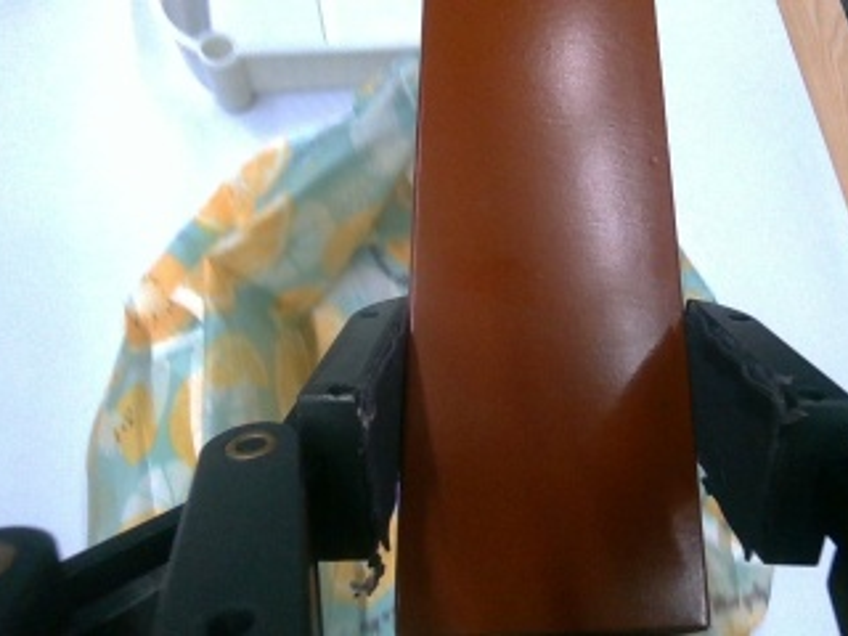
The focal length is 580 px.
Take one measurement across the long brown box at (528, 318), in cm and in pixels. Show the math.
Real size ≈ 4.3 cm
Edge pixels: (412, 318), (679, 318)
Size in pixels = 679 - 412 = 267 px
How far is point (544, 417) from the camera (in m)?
0.088
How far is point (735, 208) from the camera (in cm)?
33.5
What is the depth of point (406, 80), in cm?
19.9
